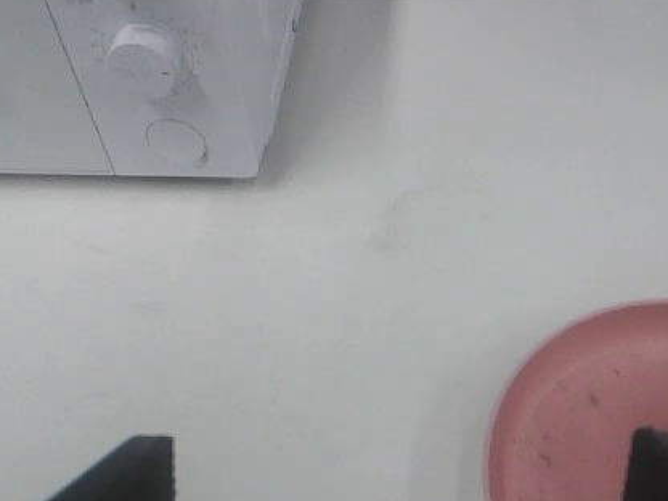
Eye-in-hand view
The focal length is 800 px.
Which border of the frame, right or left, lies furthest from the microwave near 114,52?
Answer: Right
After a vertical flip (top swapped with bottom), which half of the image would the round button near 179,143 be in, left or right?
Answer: Left
